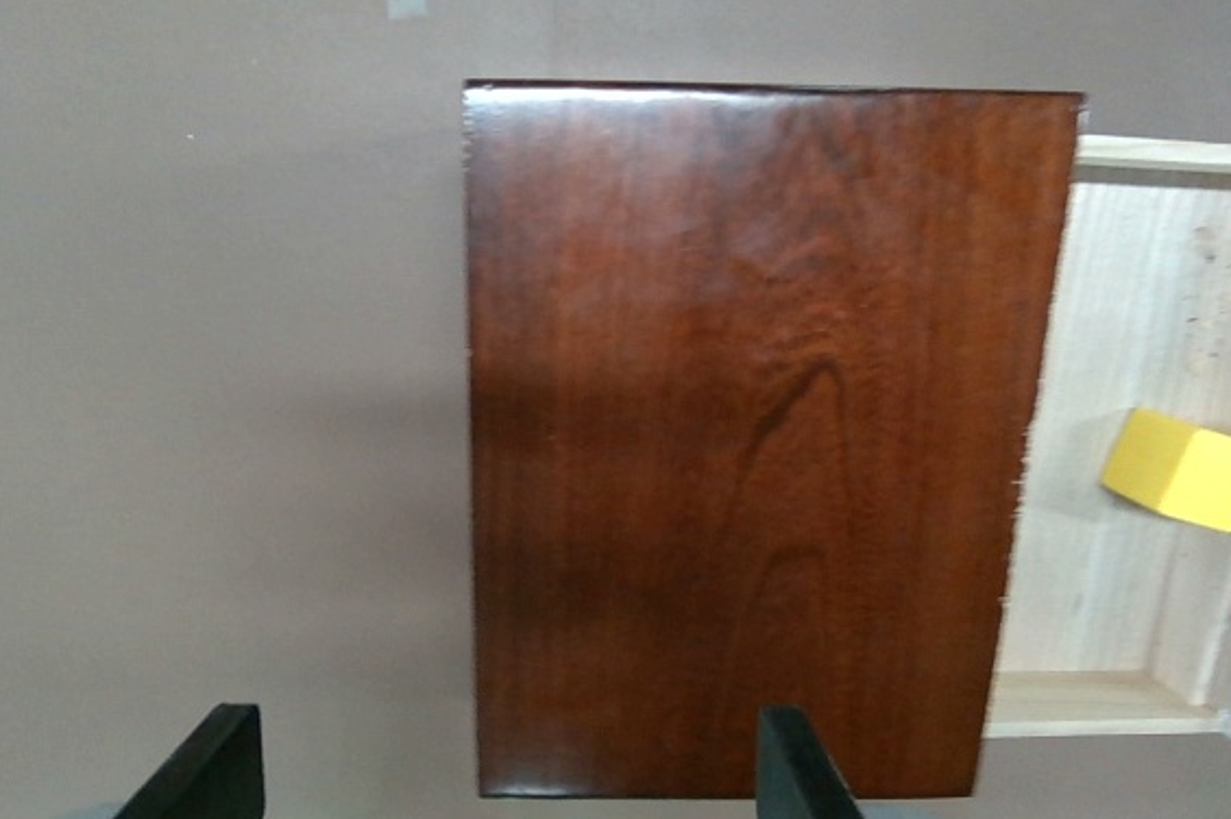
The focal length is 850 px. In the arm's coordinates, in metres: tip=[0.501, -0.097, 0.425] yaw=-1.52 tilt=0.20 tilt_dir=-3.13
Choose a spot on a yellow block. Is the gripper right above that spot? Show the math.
Yellow block: at (1190, 471)
Going straight down, the gripper lands at: (543, 415)
Error right in the image ≈ 0.338 m
Error up in the image ≈ -0.053 m
Image right, in the arm's axes = (cos(yaw), sin(yaw)) = (cos(-1.52), sin(-1.52)) = (0.051, -0.999)
Image up, in the arm's axes = (-sin(yaw), cos(yaw)) = (0.999, 0.051)
Move = error right × image right + error up × image up = 0.338 × (0.051, -0.999) + (-0.053) × (0.999, 0.051) = (-0.036, -0.340) m
Goal = tip + move = (0.501, -0.097) + (-0.036, -0.340) = (0.465, -0.437) m
Distance to move = √((-0.036)² + (-0.340)²) = 0.342 m
Lined up (within 0.02 m)? 0.342 ≥ 0.02, so no
